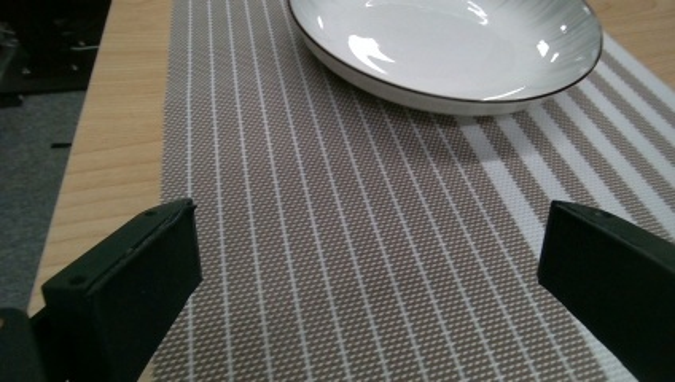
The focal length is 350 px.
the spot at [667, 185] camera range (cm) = 17.2
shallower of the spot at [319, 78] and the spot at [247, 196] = spot at [247, 196]
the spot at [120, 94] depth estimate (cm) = 18.5
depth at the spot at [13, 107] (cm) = 103.6
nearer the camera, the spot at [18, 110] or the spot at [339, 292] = spot at [339, 292]
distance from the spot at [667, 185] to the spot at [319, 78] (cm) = 18.9
